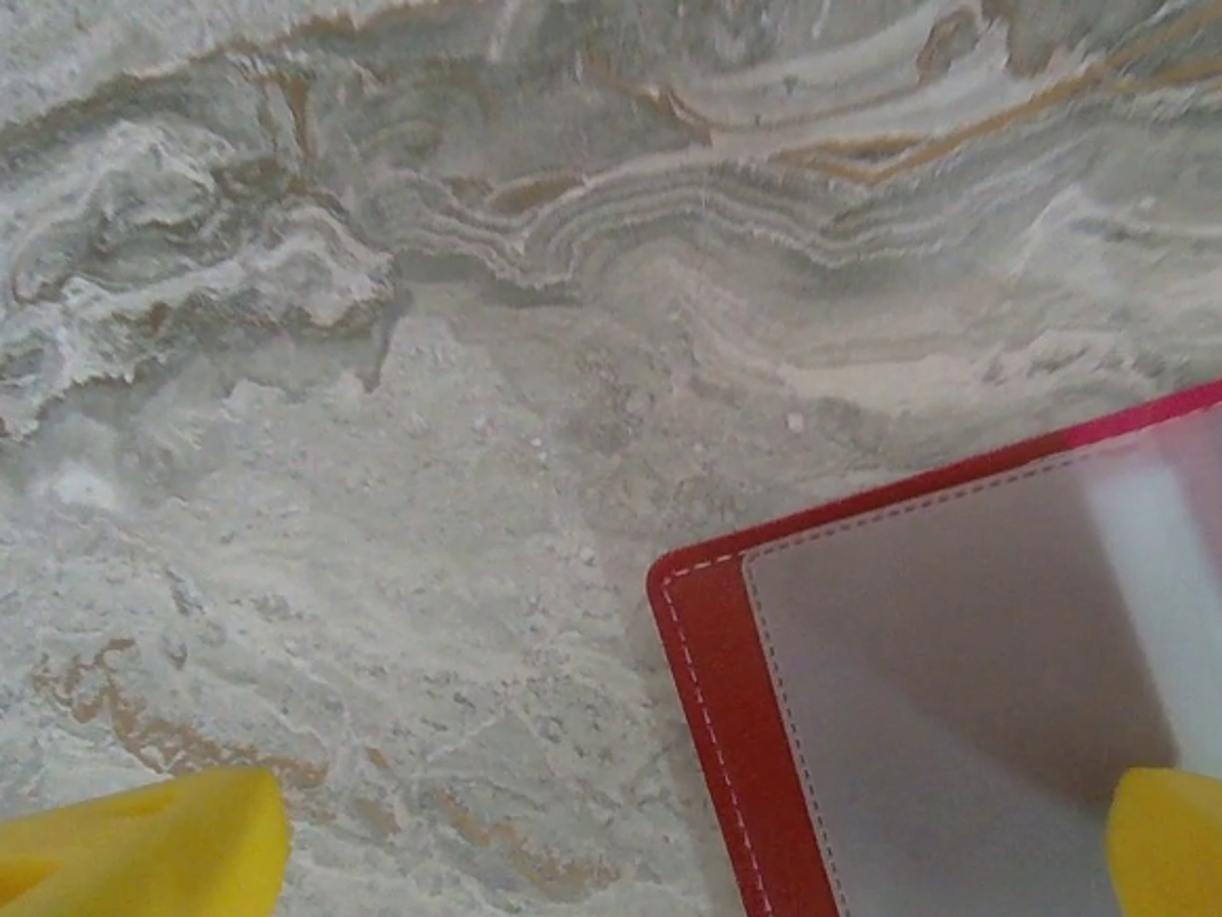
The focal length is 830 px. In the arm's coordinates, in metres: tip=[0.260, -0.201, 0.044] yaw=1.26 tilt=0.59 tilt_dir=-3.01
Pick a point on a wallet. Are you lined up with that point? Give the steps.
Wallet: pixel (947, 714)
Spot straight below the gripper: (747, 762)
Offset right in the picture: about 0.028 m
Offset up in the picture: about 0.008 m
Picture right, in the arm's axes = (cos(yaw), sin(yaw)) = (cos(1.26), sin(1.26)) = (0.306, 0.952)
Picture up, in the arm's axes = (-sin(yaw), cos(yaw)) = (-0.952, 0.306)
Move = offset right * picture right + offset up * picture up = 0.028 * (0.306, 0.952) + 0.008 * (-0.952, 0.306) = (0.001, 0.029) m
New position = tip + move = (0.260, -0.201) + (0.001, 0.029) = (0.261, -0.172) m
Distance to move = sqrt(0.001^2 + 0.029^2) = 0.029 m
Lined up (within 0.02 m)? 0.029 >= 0.02, so no
